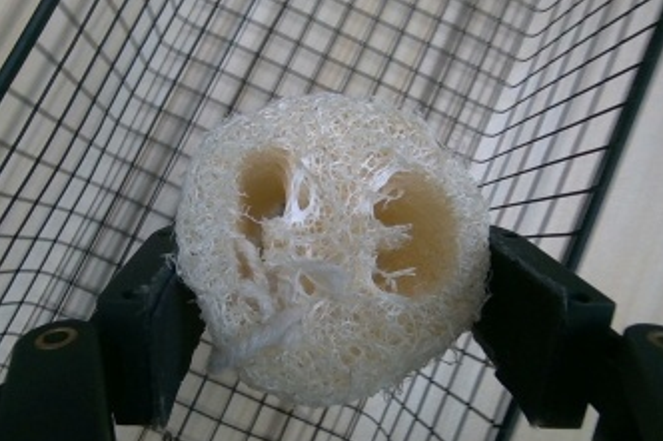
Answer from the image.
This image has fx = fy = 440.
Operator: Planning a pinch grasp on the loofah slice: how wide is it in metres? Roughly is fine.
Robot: 0.06 m
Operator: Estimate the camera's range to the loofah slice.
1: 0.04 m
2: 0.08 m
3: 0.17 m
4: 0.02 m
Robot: 2
